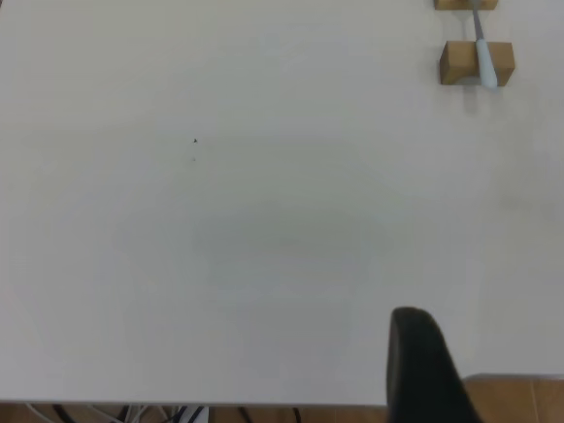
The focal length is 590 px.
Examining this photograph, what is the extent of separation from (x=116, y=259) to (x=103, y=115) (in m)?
0.152

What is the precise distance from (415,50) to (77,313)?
0.405 metres

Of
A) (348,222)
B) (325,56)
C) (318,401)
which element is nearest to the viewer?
(318,401)

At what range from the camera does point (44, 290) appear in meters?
0.494

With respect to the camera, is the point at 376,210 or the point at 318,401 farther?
the point at 376,210

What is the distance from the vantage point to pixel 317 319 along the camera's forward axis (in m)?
0.477

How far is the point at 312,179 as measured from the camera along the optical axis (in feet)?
1.761

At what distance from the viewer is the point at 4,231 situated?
0.519 m

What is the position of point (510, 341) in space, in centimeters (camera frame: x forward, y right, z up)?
(46.6, 17.8, -10.2)

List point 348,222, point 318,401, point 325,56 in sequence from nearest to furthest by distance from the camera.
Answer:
1. point 318,401
2. point 348,222
3. point 325,56

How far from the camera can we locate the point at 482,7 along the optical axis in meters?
0.621

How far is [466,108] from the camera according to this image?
0.569 metres

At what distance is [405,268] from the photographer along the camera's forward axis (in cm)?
49.6

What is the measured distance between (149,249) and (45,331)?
0.336ft

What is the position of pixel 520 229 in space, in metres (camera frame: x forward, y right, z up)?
(0.510, 0.204, -0.015)

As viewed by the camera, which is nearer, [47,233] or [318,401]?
[318,401]

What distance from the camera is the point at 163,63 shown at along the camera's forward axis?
0.601m

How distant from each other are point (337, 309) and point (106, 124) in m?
0.280

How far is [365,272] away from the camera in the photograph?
49.5cm

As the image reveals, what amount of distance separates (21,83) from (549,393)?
1.116 metres

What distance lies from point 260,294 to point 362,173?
147 millimetres

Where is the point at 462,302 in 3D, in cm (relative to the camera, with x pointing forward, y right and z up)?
(48.2, 14.6, -7.4)

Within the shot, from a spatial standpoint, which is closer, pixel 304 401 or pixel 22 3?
pixel 304 401
